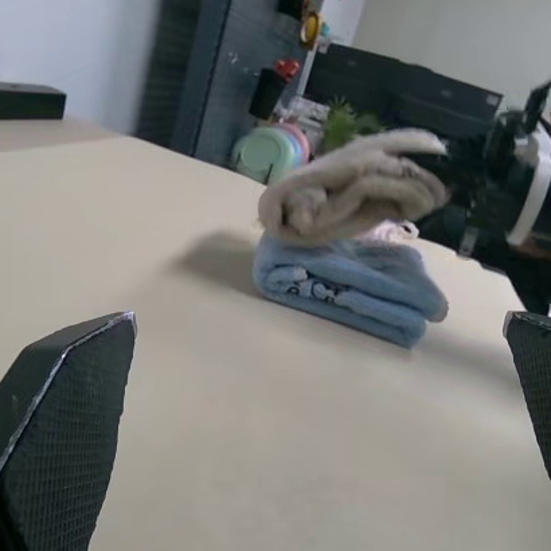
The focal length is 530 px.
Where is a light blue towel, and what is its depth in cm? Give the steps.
Position in the image: (376, 289)
Edges: (258, 244), (447, 310)
Size in pixels = √((447 - 258)² + (310 - 244)²) = 200 px
Actual size ≈ 15.1 cm
Depth = focal length × actual size / size in pixels = 530 × 15.1 / 200 = 40.0 cm
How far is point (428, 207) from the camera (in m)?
0.380
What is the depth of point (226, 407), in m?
0.258
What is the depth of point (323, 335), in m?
0.374
